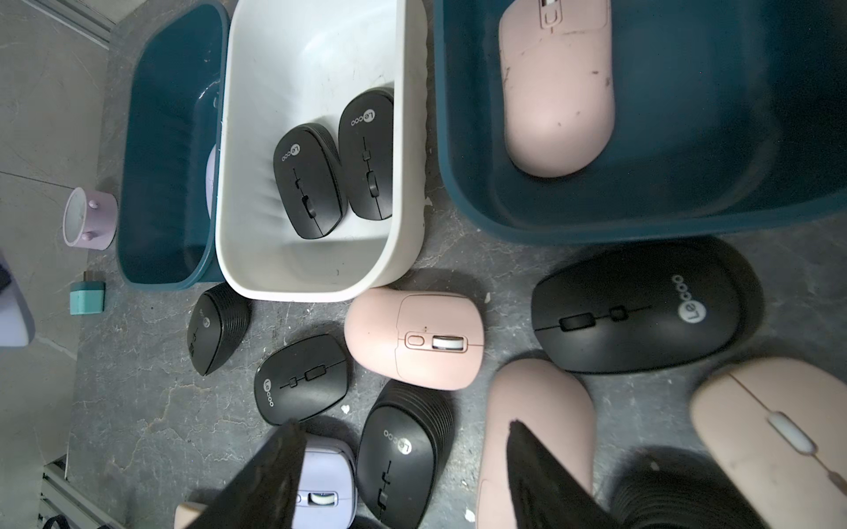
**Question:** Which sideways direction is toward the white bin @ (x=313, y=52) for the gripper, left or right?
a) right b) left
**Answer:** b)

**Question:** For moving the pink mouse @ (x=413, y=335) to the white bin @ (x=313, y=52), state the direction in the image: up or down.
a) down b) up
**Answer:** b)

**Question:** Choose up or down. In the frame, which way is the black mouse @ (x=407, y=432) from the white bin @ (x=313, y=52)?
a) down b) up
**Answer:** a)

